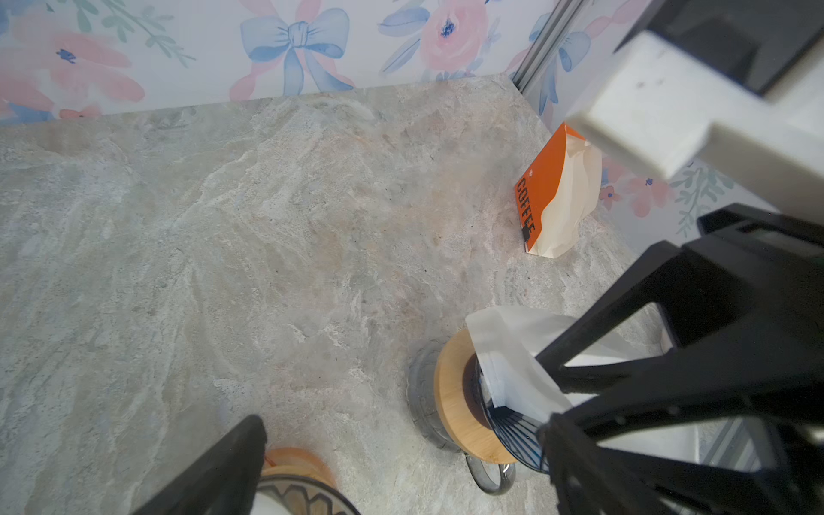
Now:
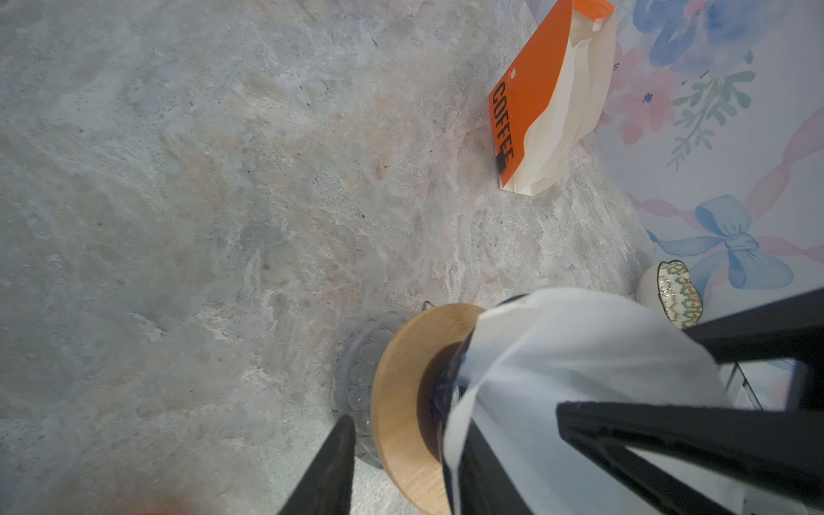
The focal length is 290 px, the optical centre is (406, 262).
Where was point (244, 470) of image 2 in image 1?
[348, 437]
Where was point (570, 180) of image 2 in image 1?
[587, 246]
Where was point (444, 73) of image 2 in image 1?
[480, 173]
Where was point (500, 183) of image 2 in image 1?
[526, 248]
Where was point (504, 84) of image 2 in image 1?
[524, 179]
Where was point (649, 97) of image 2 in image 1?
[650, 181]
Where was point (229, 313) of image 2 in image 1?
[342, 330]
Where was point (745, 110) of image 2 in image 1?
[731, 190]
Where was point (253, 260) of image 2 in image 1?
[356, 296]
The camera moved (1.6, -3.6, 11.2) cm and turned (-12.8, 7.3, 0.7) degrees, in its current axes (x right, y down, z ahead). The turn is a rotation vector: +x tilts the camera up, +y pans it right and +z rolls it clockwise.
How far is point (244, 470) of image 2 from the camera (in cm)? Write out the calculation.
Match in image 1: (348, 437)
Lens distortion: small, but non-square pixels can throw off triangulation
Depth ≈ 19.9 cm
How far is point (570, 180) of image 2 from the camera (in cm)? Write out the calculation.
Match in image 1: (587, 246)
Lens distortion: small
With the camera's turn undone = (587, 246) rotated by (12.8, -7.3, -0.7) degrees = (544, 180)
Shift in x = 544 − 570 = -26 px
Pixels from centre = 544 − 406 = 138 px
Depth = (focal length × move right − pixels from centre × move ahead) ÷ shift = (290 × 1.6 − 138 × 11.2) ÷ (-26) = (464 − 1545.6) ÷ (-26) = -1081.6 ÷ (-26) = 41.6 cm
